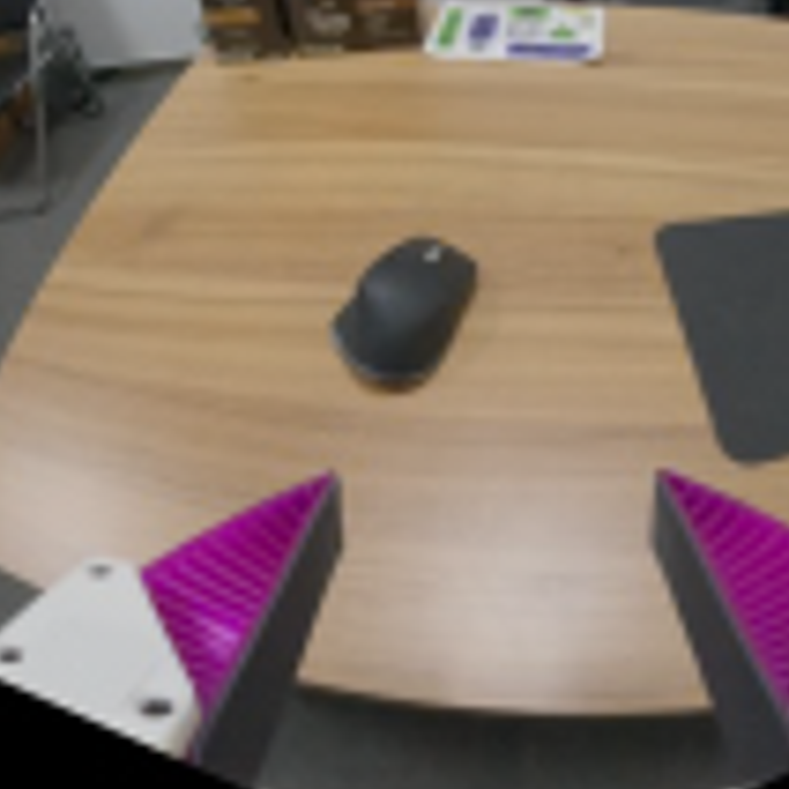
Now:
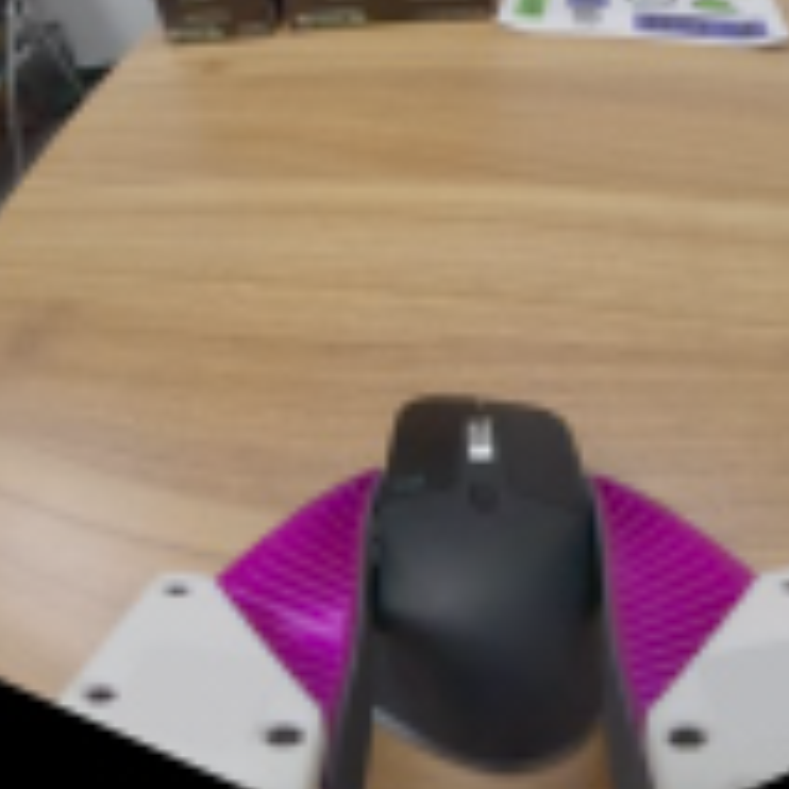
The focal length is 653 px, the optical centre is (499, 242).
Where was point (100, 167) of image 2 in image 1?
[186, 137]
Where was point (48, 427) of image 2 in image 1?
[174, 262]
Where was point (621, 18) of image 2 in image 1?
[499, 46]
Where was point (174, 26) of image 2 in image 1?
[223, 51]
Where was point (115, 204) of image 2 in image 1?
[200, 156]
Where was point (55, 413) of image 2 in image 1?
[178, 255]
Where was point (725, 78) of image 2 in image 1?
[553, 82]
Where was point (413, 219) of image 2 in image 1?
[367, 160]
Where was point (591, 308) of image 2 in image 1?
[449, 197]
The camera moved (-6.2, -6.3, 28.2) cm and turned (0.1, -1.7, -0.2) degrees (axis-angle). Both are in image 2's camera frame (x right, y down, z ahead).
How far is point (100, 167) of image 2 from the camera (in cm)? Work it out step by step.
Same point in image 1: (186, 137)
Lens distortion: too large to triangulate
Depth: about 34.4 cm
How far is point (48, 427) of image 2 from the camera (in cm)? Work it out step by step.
Same point in image 1: (174, 262)
Lens distortion: too large to triangulate
Depth: about 22.1 cm
